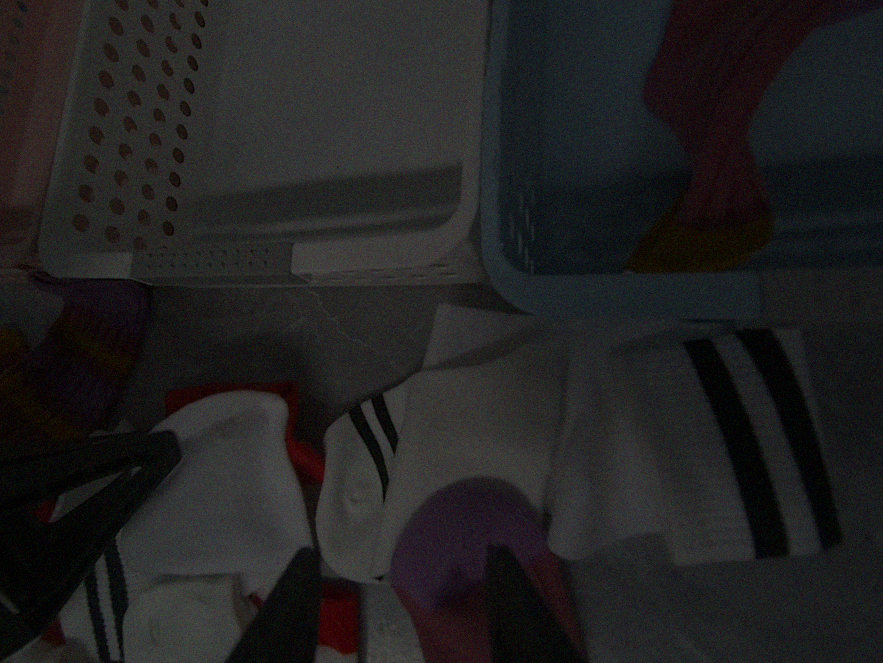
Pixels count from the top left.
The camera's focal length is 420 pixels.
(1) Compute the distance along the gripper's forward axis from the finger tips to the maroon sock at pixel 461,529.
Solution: Approx. 58 mm
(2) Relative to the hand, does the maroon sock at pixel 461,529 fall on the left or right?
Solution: Right
